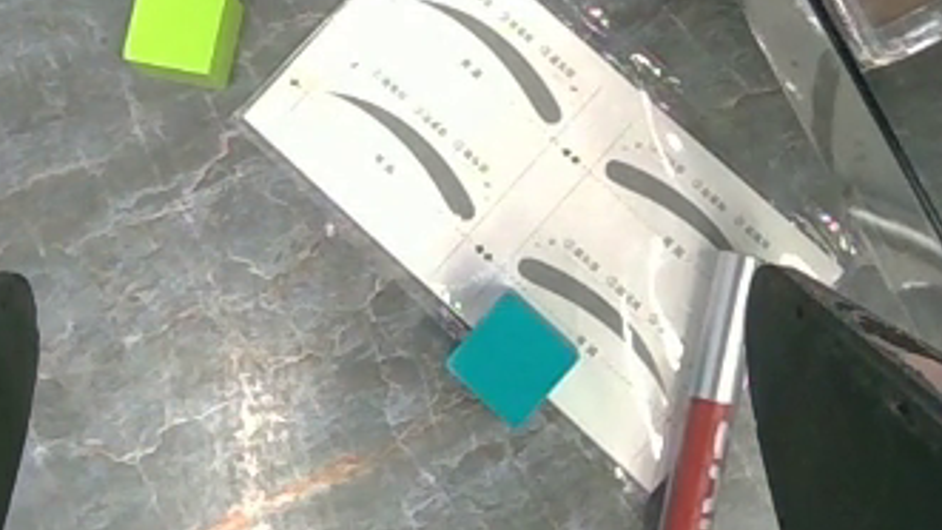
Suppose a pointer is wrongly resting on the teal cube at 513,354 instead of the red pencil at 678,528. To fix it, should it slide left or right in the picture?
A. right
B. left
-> A.
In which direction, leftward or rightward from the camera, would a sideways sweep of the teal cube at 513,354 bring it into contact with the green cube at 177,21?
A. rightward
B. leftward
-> B.
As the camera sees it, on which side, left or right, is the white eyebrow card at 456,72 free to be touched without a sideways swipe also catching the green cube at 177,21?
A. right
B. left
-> A.
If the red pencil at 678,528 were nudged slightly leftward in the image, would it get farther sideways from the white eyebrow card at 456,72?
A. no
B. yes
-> A.
